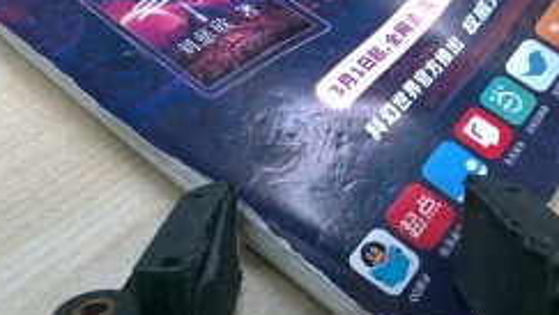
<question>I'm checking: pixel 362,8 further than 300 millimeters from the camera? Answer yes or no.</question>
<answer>no</answer>
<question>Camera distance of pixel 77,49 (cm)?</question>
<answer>13 centimeters</answer>
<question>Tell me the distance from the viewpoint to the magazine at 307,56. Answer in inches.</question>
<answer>5 inches</answer>
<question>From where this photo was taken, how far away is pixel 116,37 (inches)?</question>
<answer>5 inches</answer>
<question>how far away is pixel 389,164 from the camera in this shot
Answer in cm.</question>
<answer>10 centimeters</answer>
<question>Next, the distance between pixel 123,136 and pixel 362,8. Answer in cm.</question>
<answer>7 centimeters</answer>
